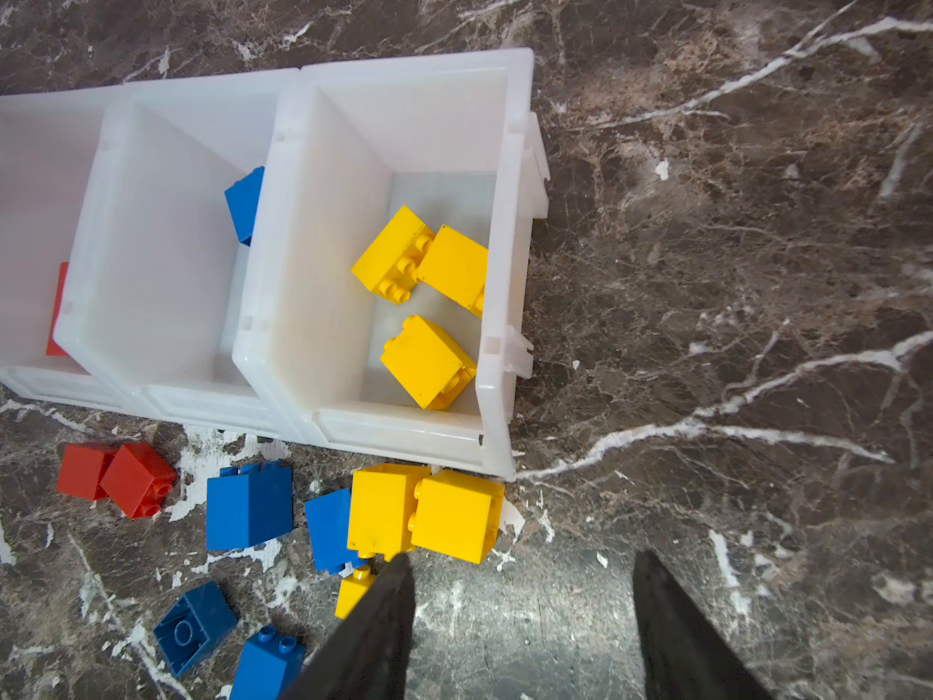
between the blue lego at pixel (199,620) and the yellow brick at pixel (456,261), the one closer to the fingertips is the yellow brick.
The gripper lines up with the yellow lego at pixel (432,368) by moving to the left.
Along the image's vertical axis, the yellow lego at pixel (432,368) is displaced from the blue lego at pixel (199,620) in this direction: up.
